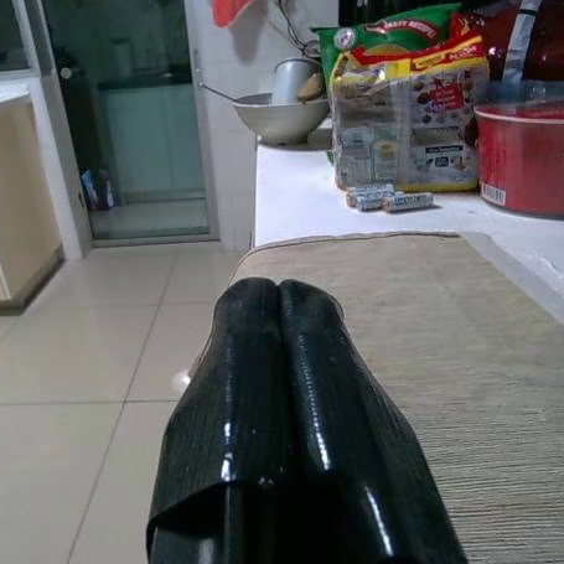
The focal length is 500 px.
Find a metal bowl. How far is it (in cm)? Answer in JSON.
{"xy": [282, 124], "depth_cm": 73.0}
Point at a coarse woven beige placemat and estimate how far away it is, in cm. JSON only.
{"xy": [513, 408], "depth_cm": 22.7}
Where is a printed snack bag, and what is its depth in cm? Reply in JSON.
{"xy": [417, 30], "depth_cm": 54.4}
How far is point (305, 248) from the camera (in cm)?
41.0
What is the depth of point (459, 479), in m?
0.195
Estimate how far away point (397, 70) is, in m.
0.491
